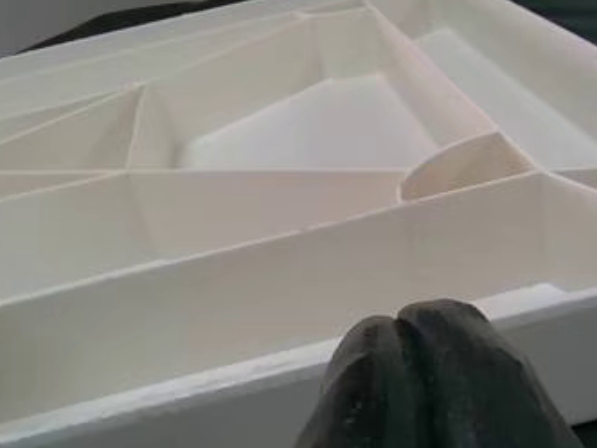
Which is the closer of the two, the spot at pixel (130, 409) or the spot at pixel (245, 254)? the spot at pixel (130, 409)
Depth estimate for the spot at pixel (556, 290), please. approximately 16.5 cm
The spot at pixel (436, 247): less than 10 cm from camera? no
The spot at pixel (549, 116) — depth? approximately 26.4 cm
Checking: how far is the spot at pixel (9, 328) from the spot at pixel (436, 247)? approximately 9.8 cm
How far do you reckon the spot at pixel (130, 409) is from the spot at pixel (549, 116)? approximately 19.5 cm
